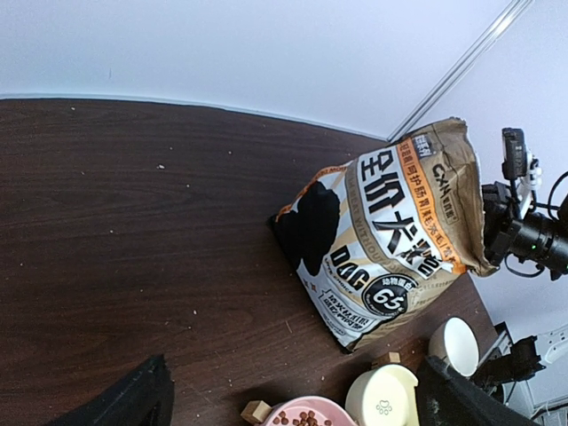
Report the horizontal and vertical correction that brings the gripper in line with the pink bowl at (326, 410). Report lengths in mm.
I'd say 39 mm to the right and 248 mm down.
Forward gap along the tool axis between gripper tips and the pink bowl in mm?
It's 127 mm.
